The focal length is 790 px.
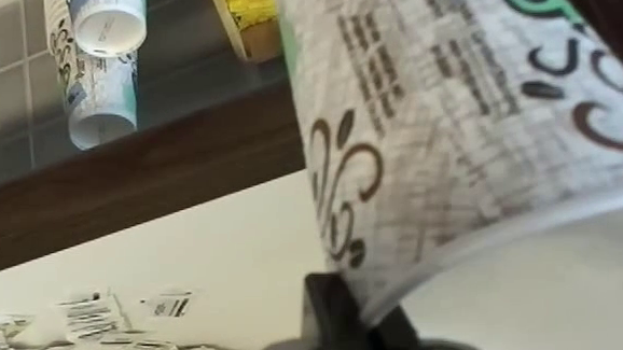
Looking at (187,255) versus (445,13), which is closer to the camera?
(445,13)

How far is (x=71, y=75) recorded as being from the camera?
68.1cm

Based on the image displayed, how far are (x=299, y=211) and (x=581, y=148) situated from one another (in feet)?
0.942

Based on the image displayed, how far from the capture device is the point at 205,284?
0.474 metres

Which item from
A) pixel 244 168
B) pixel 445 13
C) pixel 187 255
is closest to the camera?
pixel 445 13

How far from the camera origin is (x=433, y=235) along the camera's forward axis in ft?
0.468

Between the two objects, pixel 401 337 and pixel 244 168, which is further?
pixel 244 168

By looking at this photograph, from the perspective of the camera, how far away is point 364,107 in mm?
166

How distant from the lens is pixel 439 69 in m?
0.160

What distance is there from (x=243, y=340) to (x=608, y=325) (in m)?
0.408

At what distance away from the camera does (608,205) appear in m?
0.135

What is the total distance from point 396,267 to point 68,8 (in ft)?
1.842

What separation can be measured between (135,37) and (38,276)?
28.2 cm

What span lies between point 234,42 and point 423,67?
0.584 metres

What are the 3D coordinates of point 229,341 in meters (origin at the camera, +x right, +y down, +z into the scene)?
(-0.060, 0.122, 0.566)

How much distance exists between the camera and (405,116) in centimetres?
15.8

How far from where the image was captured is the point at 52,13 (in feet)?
2.386

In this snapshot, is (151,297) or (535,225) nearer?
(535,225)

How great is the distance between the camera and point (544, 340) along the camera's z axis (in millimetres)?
197

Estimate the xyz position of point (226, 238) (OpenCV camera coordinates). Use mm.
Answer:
(-47, 35, 430)

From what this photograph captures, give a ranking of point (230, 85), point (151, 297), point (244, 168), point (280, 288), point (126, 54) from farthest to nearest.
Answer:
point (230, 85)
point (126, 54)
point (280, 288)
point (151, 297)
point (244, 168)

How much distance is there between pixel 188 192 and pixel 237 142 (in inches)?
1.41

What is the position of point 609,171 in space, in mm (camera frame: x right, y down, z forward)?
(48, 0, 139)
